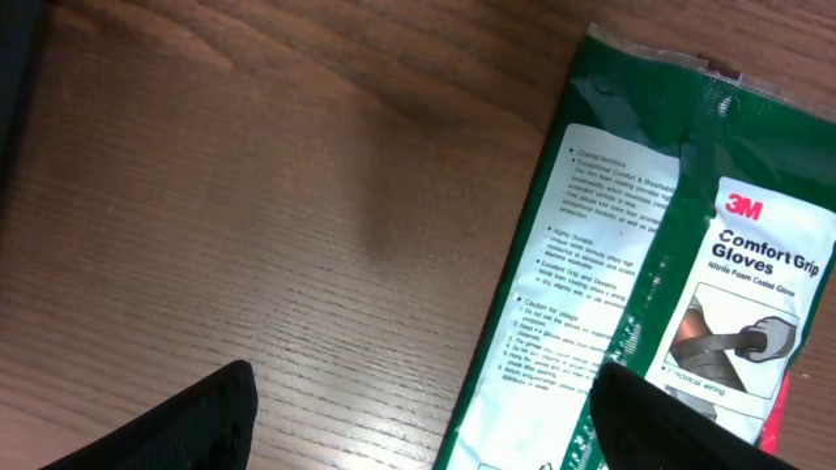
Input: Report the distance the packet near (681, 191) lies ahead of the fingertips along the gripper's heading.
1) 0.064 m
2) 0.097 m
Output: 2)
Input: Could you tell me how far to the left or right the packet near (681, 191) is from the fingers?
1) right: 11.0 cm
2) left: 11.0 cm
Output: 1)
